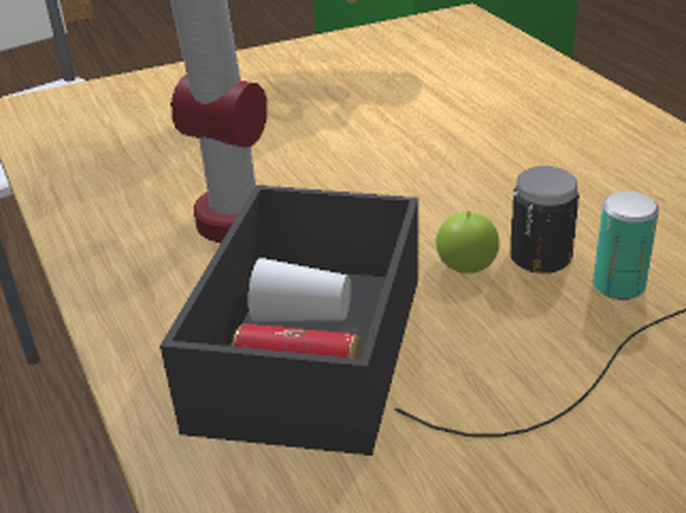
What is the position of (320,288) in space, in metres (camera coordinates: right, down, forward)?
(-0.024, 0.036, 1.028)

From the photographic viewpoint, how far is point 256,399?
0.89 m

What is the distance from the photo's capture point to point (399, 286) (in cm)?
98.3

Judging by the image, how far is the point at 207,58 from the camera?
42.80 inches

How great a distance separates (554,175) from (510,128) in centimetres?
37.6

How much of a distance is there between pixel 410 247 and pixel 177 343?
0.30 meters

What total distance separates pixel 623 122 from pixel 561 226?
46.5cm

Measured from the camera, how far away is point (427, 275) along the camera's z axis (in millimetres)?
1142

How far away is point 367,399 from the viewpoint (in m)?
0.86

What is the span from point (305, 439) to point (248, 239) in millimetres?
272

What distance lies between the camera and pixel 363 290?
3.674 ft

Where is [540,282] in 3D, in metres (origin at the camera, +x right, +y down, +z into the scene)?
(0.248, 0.032, 1.117)

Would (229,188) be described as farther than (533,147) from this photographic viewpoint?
No

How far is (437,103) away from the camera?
1549 millimetres

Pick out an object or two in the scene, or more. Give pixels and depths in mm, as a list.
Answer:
- cup (297, 292): 1029 mm
- jar (544, 220): 1078 mm

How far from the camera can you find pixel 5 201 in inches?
109.26
